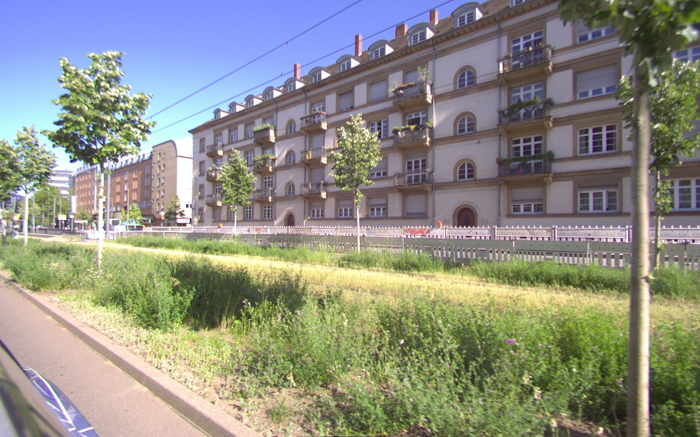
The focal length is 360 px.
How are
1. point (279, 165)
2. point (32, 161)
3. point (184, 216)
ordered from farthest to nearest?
point (184, 216) > point (279, 165) > point (32, 161)

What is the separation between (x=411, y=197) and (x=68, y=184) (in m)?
33.6

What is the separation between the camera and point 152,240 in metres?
27.4

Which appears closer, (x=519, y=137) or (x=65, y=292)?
(x=65, y=292)

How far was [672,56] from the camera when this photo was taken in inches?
80.0

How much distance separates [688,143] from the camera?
8.61m

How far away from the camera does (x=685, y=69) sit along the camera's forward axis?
208cm

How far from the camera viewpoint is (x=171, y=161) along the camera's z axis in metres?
75.8

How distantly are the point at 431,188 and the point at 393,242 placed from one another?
12054 millimetres

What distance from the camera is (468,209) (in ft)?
81.2

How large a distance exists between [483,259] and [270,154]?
3119 cm

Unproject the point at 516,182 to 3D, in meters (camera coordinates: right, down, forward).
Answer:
(10.75, -2.12, 22.68)

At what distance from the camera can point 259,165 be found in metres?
40.1

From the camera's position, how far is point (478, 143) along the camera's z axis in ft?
79.8

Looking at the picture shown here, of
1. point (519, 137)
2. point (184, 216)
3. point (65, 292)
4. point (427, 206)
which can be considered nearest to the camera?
point (65, 292)

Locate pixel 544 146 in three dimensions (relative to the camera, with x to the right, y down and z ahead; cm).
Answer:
(1197, -414, 2173)

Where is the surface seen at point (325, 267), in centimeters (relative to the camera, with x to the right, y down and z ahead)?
(-75, 192, 1422)

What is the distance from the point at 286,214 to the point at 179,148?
48991mm

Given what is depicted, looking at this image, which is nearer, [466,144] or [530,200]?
[530,200]

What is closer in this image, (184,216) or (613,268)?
(613,268)

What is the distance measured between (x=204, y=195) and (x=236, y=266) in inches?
1534

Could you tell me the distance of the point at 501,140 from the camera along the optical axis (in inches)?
923

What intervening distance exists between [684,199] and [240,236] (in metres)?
24.3
